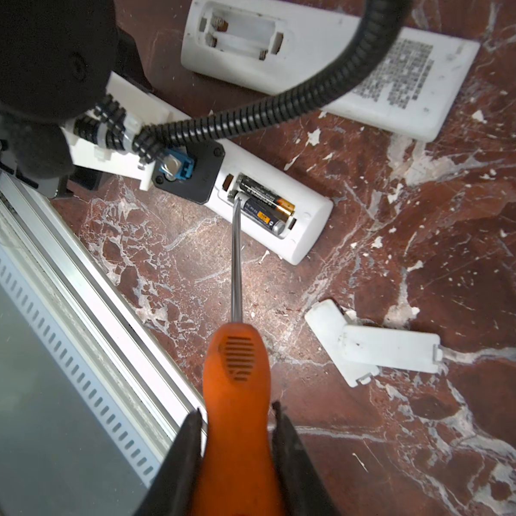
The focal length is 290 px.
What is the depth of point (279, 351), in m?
0.24
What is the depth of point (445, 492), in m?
0.21
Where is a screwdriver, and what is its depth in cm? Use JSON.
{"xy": [237, 484], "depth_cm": 7.0}
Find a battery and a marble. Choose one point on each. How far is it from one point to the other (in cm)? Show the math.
Battery: at (268, 198), depth ≈ 20.4 cm
Marble: at (489, 239), depth ≈ 18.0 cm
Gap in the image plane ≈ 13.7 cm
Depth gap = 20.4 - 18.0 = 2.4 cm
Distance = sqrt(gap in the image plane^2 + depth gap^2) = sqrt(13.7^2 + 2.4^2) = 13.9 cm
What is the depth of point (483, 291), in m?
0.18
